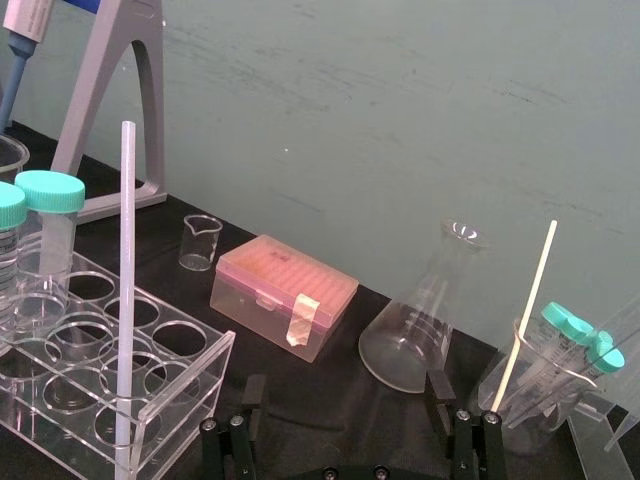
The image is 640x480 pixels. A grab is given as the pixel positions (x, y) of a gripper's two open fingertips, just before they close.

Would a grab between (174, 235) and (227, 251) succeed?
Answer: Yes

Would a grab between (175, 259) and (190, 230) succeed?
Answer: Yes

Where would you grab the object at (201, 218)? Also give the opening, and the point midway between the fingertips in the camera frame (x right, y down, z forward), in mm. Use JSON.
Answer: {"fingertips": [[169, 242], [226, 252]], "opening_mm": 59, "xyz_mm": [-133, 1, 419]}

